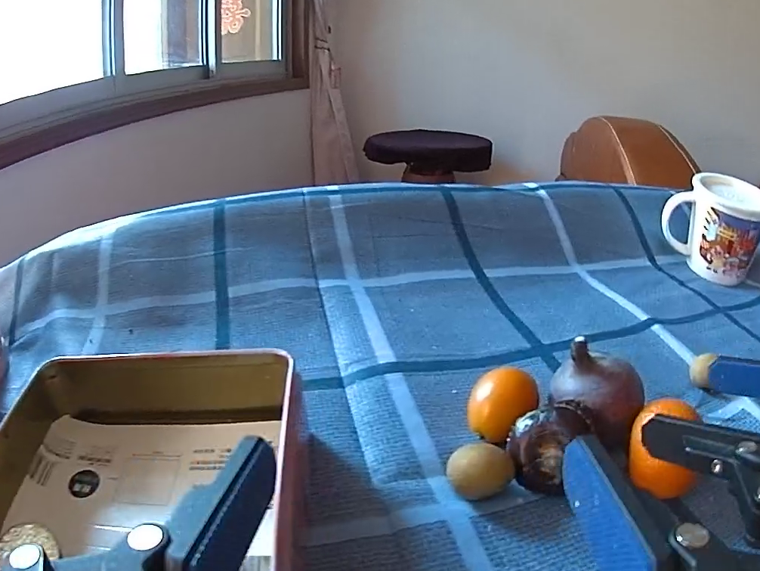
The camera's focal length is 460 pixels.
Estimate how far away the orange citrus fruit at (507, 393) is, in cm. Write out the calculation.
Physical span ≈ 3.9 cm
Edges: (473, 430), (526, 373)
Apparent span = √((526 - 473)² + (430 - 373)²) = 78 px
Distance from the camera = focal length × physical span / apparent span = 460 × 3.9 / 78 = 23.0 cm
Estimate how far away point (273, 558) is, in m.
0.118
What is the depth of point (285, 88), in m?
1.899
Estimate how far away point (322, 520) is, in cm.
18.4
